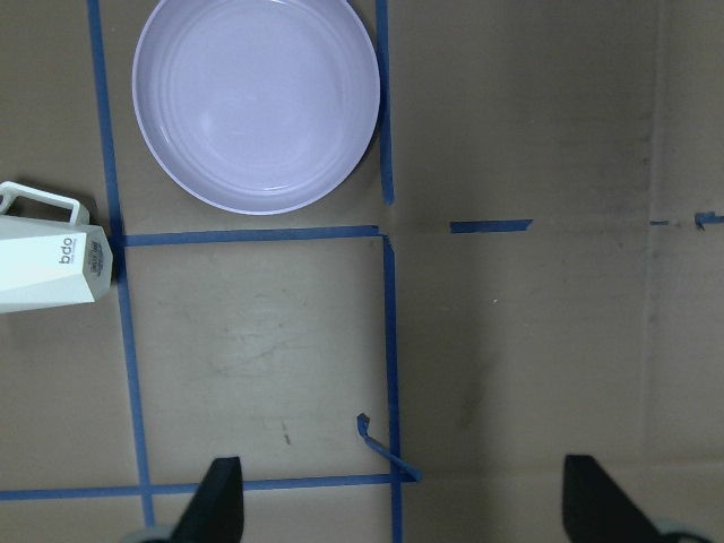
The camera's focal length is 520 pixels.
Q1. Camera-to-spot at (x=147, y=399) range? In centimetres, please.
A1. 49.1

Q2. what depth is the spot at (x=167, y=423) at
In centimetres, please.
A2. 49.5

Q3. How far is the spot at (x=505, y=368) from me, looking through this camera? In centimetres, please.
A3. 49.4

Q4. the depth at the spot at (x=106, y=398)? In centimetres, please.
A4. 49.0

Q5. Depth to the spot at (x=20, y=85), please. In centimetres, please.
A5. 44.3

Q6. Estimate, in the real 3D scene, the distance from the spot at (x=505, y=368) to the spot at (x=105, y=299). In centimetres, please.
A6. 37.4

